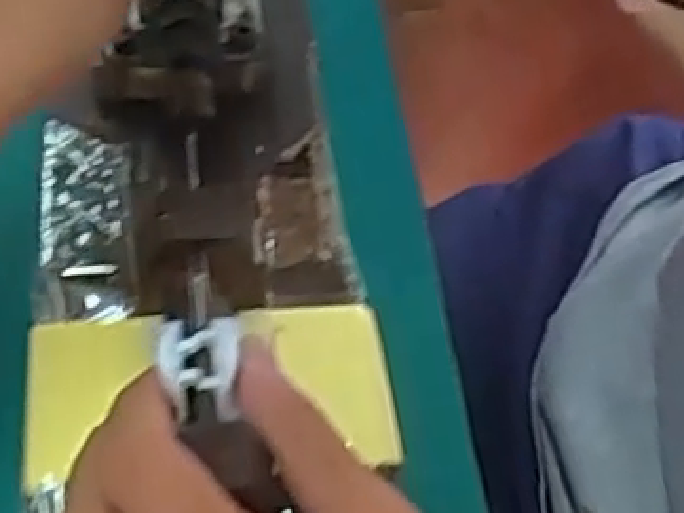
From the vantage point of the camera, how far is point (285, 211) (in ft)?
1.190

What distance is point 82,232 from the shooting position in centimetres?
34.9

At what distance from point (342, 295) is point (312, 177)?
0.044 meters

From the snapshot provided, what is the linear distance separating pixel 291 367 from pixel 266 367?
3.5cm

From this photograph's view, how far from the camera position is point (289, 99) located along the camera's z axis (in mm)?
385

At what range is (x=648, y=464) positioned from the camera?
41.1 centimetres

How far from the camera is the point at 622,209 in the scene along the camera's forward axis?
1.720ft

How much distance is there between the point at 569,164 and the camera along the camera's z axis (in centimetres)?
58.6

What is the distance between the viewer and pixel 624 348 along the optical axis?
0.447 metres

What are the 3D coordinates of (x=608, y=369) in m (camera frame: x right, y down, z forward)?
(0.105, 0.044, 0.442)

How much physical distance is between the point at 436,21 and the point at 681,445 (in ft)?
1.424

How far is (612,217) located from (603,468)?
0.150 meters

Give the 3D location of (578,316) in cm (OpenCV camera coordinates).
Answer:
(9.8, 2.4, 46.6)

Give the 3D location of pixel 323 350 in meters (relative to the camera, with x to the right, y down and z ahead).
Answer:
(-0.006, 0.029, 0.338)

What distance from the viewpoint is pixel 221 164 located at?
366 mm

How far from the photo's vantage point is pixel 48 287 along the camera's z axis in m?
0.336
